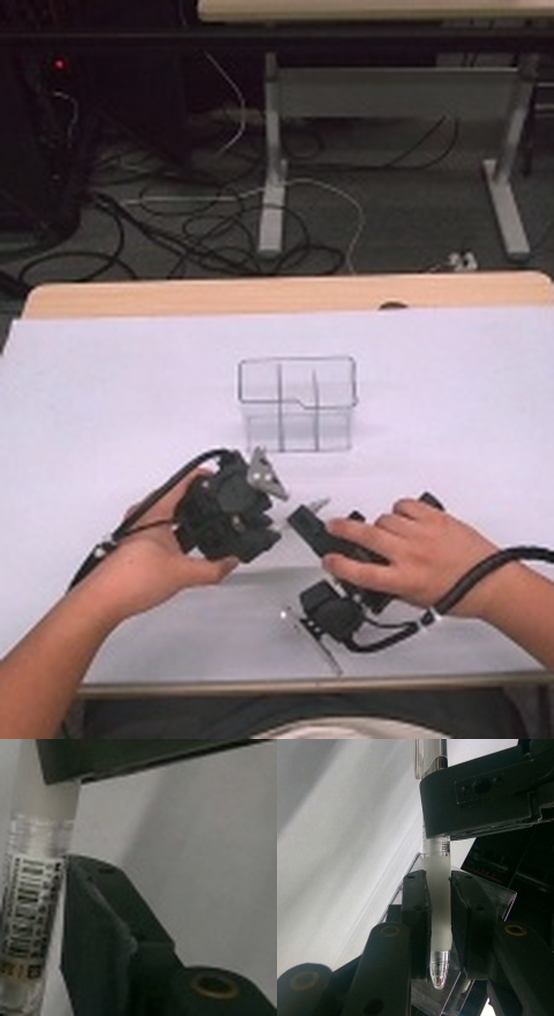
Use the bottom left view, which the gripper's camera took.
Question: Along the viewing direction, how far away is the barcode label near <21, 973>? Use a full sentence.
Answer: Seen from the camera, the barcode label near <21, 973> lies at a depth of 3.5in.

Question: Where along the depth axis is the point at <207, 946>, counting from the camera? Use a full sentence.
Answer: Judging by eye, the point at <207, 946> is 6.5in from the camera.

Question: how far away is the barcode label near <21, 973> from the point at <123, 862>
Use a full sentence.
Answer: The distance from the point at <123, 862> to the barcode label near <21, 973> is 3.1in.

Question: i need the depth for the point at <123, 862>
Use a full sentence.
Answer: The camera sees the point at <123, 862> at a depth of 6.5in.

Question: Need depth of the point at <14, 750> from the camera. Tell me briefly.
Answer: From the lens, the point at <14, 750> is about 6.5in away.

